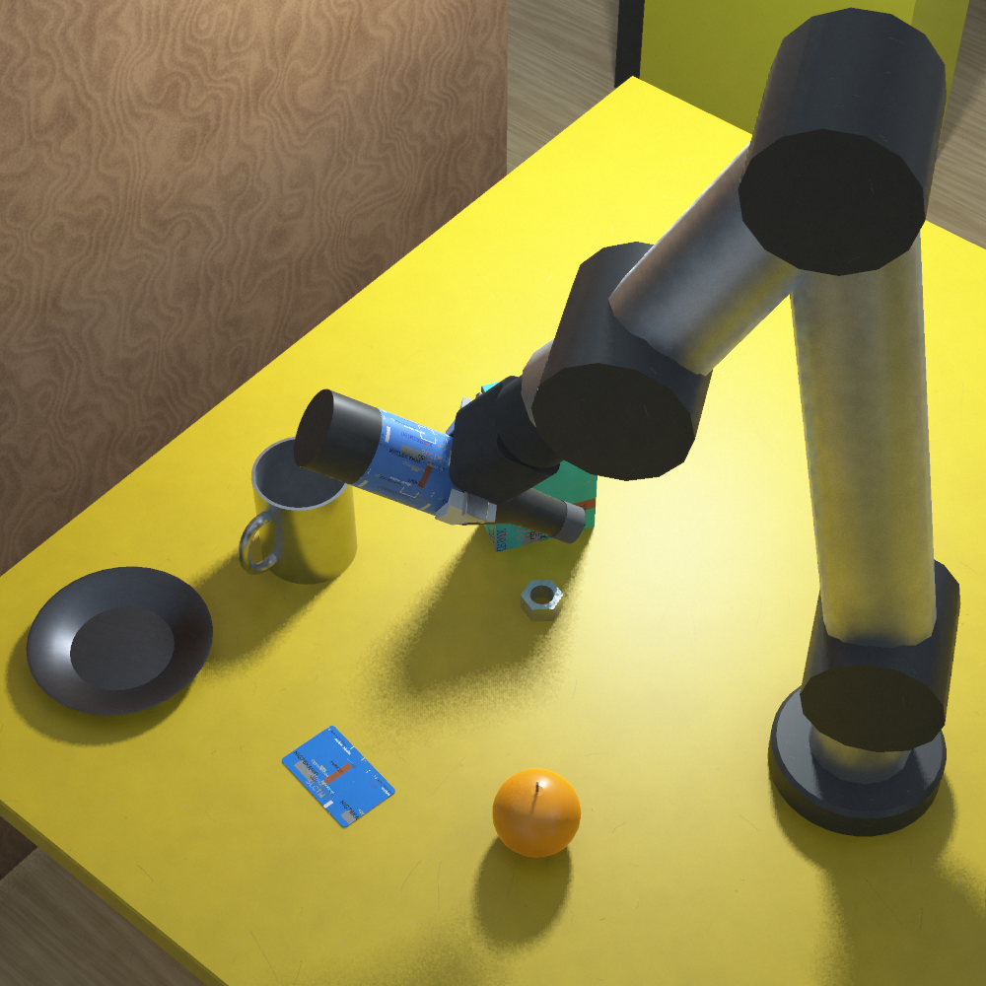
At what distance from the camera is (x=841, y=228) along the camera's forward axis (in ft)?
3.816

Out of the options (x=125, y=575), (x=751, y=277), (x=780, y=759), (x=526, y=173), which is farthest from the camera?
(x=526, y=173)

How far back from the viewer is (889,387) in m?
1.281

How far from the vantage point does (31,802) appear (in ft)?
5.341

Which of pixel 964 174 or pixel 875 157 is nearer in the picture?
pixel 875 157

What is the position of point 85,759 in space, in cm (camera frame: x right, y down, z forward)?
(-33.6, 22.0, 165.5)

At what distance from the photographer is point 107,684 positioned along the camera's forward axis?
66.90 inches

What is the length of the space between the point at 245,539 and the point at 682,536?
0.395 m

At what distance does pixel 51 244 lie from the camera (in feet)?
6.268

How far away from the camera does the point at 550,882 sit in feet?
5.180

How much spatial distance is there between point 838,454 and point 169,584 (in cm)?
67.4

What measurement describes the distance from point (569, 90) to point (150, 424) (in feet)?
4.741

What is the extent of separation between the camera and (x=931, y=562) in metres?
1.439

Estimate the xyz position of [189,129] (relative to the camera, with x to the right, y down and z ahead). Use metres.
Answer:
(-0.300, -0.360, 1.989)

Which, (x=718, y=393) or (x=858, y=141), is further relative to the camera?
(x=718, y=393)

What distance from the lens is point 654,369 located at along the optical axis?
4.131 ft

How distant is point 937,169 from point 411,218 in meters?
1.204
